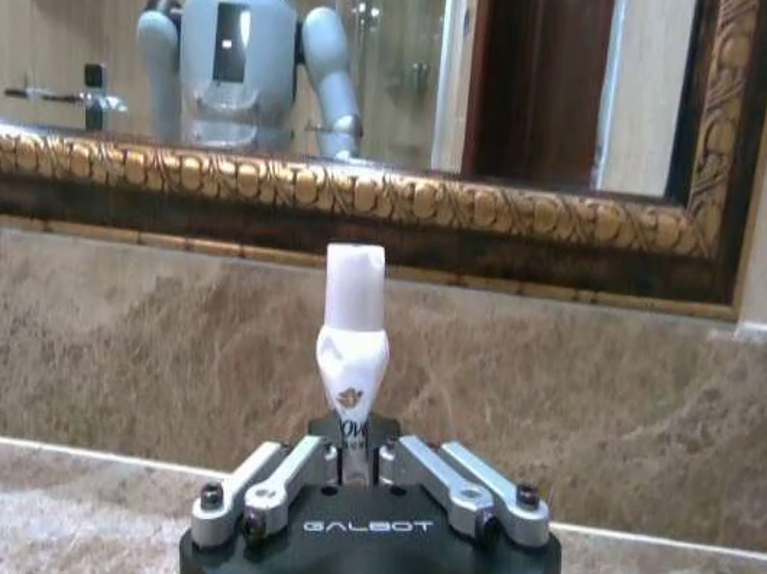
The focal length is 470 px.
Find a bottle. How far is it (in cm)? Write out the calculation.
Pixel: (350, 343)
Edge pixels: (319, 364), (387, 364)
Size in the image = 387 − 319 = 68 px
Actual size ≈ 3.1 cm
Distance from the camera = focal length × actual size / size in the image = 470 × 3.1 / 68 = 21.4 cm
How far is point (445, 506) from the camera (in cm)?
14.6
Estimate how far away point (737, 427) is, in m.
0.33
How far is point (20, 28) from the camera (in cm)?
206.4
